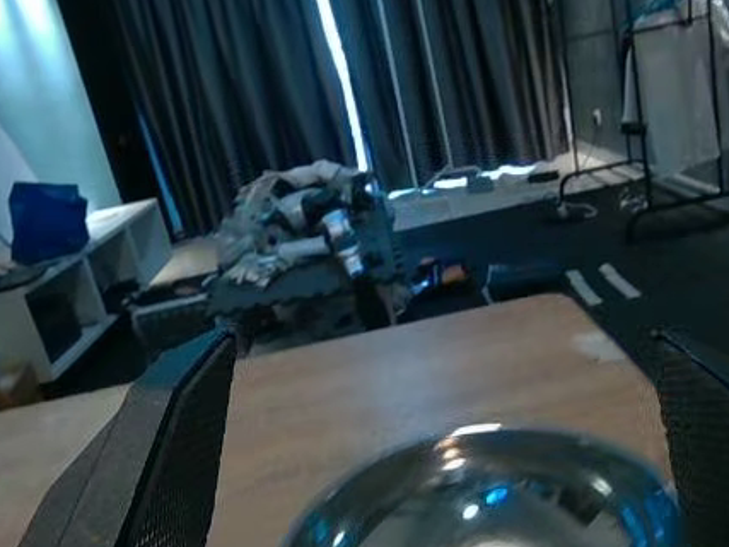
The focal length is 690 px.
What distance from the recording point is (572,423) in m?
0.458

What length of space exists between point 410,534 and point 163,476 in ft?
0.897

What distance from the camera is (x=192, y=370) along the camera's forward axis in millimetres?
90

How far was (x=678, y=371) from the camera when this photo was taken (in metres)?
0.101

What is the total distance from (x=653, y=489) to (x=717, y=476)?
0.232 meters

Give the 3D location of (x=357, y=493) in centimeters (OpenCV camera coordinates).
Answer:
(-0.3, 10.6, 33.2)

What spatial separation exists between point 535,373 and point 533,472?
0.689 feet

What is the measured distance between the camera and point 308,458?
1.612 ft

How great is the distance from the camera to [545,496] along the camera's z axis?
326 millimetres

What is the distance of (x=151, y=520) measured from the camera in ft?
0.237

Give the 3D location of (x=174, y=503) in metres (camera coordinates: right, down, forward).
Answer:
(-0.022, 0.026, 0.079)

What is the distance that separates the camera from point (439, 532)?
1.068 ft

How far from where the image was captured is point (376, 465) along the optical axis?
0.343 m

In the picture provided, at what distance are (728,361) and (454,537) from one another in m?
0.253

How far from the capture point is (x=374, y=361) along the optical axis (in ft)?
2.037

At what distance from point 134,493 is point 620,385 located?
0.474m

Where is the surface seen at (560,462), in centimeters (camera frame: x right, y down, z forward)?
(9.5, 9.1, 33.1)
